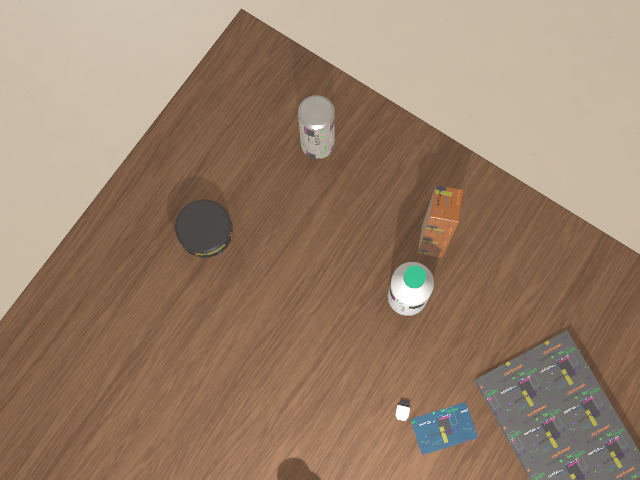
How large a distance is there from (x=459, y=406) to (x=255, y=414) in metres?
0.299

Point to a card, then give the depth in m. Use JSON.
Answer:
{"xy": [444, 428], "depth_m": 1.372}

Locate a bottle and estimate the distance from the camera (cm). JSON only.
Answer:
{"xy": [410, 288], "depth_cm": 130.5}

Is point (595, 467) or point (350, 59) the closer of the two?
point (595, 467)

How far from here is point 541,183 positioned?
2147mm

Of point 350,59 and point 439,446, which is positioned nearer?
point 439,446

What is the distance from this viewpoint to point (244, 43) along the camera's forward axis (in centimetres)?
153.6

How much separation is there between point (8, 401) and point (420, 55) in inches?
50.54

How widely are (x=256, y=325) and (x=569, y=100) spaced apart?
3.704ft

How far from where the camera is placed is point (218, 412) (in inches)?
54.46

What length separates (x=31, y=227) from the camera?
2137 millimetres

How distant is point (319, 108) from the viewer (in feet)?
4.463

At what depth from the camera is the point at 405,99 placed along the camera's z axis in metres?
2.204

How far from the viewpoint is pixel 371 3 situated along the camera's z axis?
2269 millimetres

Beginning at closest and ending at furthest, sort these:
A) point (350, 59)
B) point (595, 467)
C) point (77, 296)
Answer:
point (595, 467) < point (77, 296) < point (350, 59)

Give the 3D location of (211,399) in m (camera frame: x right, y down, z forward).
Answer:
(-0.160, 0.235, 1.388)

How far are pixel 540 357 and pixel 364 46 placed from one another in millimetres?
1086

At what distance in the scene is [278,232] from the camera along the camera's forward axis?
145.3 cm

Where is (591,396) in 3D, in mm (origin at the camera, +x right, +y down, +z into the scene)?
(394, 227, 1369)
